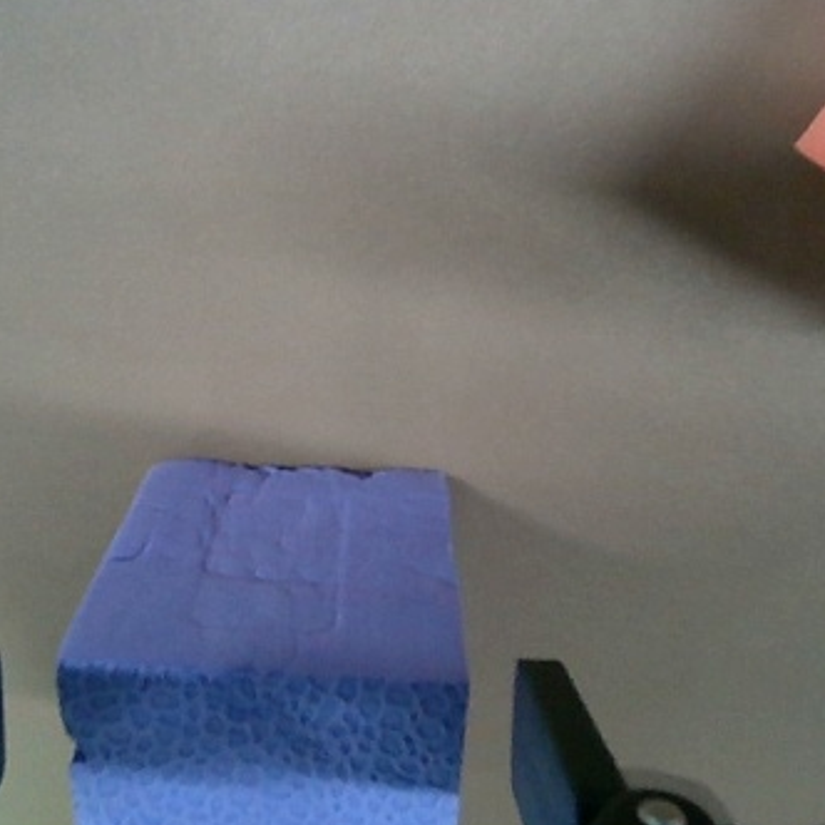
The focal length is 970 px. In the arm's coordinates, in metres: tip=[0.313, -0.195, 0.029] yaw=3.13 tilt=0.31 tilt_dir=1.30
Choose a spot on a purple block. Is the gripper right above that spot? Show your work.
Purple block: at (259, 736)
Where the gripper would land: (258, 715)
Error right in the picture ≈ 0.003 m
Error up in the picture ≈ 0.014 m (measured in the arm's xy plane; from this camera angle, the point appears below the landing spot)
Picture right, in the arm's axes = (cos(yaw), sin(yaw)) = (cos(3.13), sin(3.13)) = (-1.000, 0.012)
Picture up, in the arm's axes = (-sin(yaw), cos(yaw)) = (-0.012, -1.000)
Move = error right · picture right + error up · picture up = 0.003 · (-1.000, 0.012) + 0.014 · (-0.012, -1.000) = (-0.003, -0.014) m
Goal = tip + move = (0.313, -0.195) + (-0.003, -0.014) = (0.310, -0.209) m
Distance to move = √((-0.003)² + (-0.014)²) = 0.014 m
Lined up (within 0.02 m)? 0.014 < 0.02, so yes
